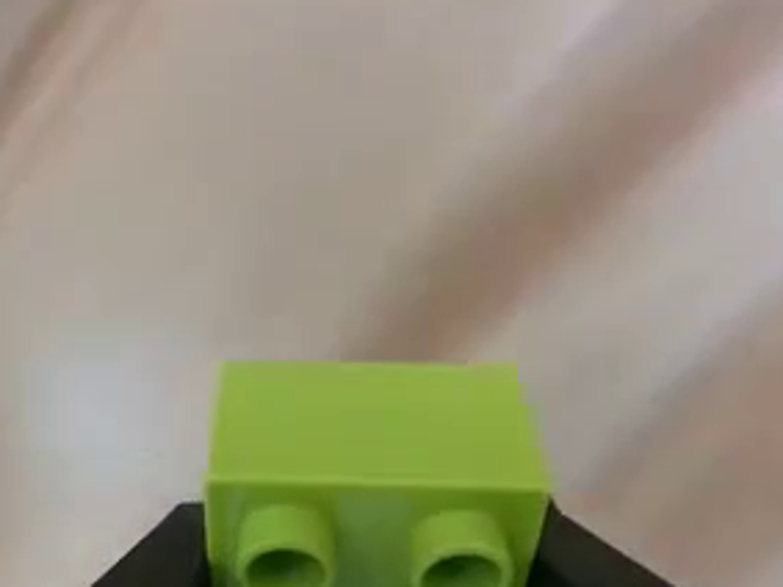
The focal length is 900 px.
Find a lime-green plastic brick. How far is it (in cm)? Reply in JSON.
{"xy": [377, 466], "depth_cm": 8.2}
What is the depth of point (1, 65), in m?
0.11
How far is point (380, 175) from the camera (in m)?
0.12
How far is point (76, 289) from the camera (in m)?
0.12
